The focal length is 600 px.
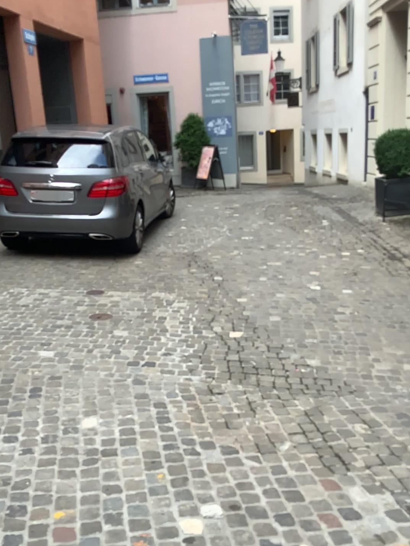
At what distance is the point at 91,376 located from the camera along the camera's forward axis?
394 centimetres

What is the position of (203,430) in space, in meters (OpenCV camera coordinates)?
(-0.01, 0.88, 3.30)

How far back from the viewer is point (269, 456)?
305 cm

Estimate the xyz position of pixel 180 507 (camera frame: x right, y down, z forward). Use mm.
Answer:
(-109, 1028, 2583)

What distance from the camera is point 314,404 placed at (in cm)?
367

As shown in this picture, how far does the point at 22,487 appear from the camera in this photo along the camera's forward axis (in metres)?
2.69

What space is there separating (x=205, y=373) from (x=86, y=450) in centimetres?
122

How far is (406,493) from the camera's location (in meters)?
2.75

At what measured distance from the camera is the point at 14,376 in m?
3.92

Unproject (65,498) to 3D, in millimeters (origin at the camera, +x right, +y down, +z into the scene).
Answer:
(-613, 997, 2612)

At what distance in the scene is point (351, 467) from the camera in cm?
296

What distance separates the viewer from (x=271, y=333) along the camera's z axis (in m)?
4.84

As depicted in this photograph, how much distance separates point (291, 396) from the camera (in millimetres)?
3778
